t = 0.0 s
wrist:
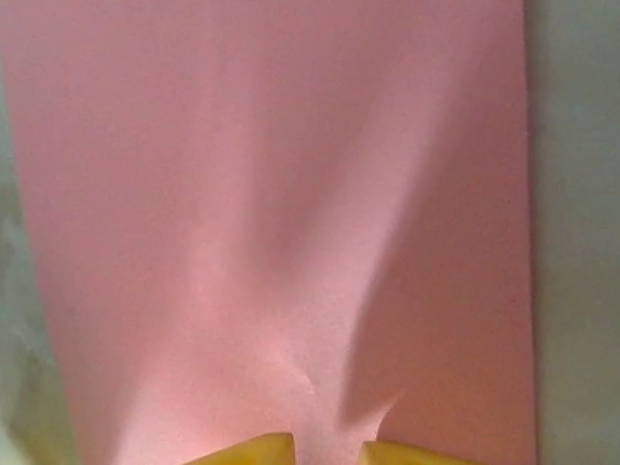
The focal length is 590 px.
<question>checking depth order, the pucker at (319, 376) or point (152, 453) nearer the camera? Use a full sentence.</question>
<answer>Between point (152, 453) and the pucker at (319, 376), the nearer to the camera turns out to be the pucker at (319, 376).</answer>
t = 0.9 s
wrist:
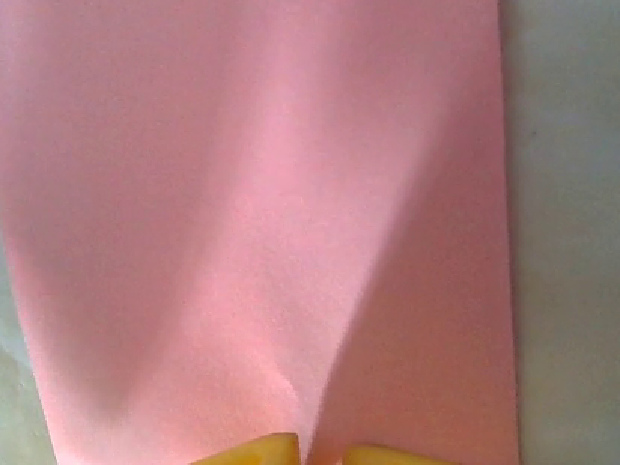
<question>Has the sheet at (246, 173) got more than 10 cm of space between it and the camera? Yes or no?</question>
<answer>No.</answer>
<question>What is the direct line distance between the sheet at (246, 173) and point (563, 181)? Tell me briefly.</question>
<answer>Straight-line distance, the sheet at (246, 173) to point (563, 181): 4.4 cm.</answer>
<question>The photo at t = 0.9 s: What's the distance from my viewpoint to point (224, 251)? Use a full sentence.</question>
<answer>Judging by eye, point (224, 251) is 9.3 cm from the camera.</answer>
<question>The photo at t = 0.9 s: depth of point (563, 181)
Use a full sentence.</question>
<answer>The distance between the camera and point (563, 181) comes out to 6.4 cm.</answer>
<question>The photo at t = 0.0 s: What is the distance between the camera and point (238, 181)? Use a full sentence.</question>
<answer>The camera is separated from point (238, 181) by 9.0 cm.</answer>
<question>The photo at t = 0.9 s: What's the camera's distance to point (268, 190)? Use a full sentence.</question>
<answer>Along the camera's viewing axis, point (268, 190) is 8.5 cm out.</answer>
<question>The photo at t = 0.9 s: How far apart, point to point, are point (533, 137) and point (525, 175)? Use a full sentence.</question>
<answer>The segment joining point (533, 137) and point (525, 175) has a length of 0.4 cm.</answer>
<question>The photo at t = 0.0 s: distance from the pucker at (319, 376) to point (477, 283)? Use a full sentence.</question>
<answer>A straight line from the pucker at (319, 376) to point (477, 283) would be 3.1 cm long.</answer>
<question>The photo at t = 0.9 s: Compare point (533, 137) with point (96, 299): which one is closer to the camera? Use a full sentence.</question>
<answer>For point (533, 137) versus point (96, 299), closer to the camera is point (533, 137).</answer>
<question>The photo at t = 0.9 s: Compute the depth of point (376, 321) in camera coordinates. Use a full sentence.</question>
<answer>Relative to the camera, point (376, 321) sits at a depth of 8.1 cm.</answer>
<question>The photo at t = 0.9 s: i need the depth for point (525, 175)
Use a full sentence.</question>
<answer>Point (525, 175) is at a depth of 6.6 cm.</answer>
